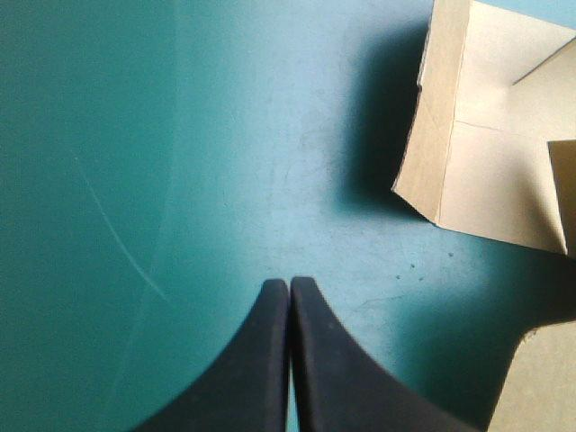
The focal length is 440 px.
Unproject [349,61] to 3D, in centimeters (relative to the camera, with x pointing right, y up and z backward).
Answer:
(4.8, 9.9, -33.3)

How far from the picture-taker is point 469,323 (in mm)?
317

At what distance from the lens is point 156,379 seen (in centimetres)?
28.4

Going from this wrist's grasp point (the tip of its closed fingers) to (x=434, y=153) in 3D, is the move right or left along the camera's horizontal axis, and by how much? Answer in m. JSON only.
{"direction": "right", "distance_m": 0.100}

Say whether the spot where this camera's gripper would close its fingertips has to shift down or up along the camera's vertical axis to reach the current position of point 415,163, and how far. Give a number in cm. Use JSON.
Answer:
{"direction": "up", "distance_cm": 5.0}

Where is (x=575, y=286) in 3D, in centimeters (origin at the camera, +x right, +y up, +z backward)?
(21.4, -6.8, -33.2)

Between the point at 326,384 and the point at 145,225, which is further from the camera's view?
the point at 145,225

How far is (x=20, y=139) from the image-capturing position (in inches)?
11.59

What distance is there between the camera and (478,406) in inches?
12.17

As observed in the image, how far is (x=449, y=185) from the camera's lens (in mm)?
330

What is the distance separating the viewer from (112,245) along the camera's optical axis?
11.51 inches

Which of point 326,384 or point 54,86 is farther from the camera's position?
point 54,86

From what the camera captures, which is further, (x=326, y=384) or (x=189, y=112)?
(x=189, y=112)

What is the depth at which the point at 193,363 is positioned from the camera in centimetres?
28.8

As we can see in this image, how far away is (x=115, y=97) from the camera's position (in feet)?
1.005

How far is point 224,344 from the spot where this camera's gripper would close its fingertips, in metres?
0.190

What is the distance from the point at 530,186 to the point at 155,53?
0.959ft

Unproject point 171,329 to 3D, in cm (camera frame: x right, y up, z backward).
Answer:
(-7.3, -8.8, -29.0)

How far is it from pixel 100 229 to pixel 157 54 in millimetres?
128

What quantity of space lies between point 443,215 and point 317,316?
0.840 ft

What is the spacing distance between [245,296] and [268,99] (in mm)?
140

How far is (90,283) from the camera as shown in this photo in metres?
0.287

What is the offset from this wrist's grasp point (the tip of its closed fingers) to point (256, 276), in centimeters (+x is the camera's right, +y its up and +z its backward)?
(-2.1, -2.5, -18.2)

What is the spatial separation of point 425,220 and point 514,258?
7.2 cm

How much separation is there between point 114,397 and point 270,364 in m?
0.247
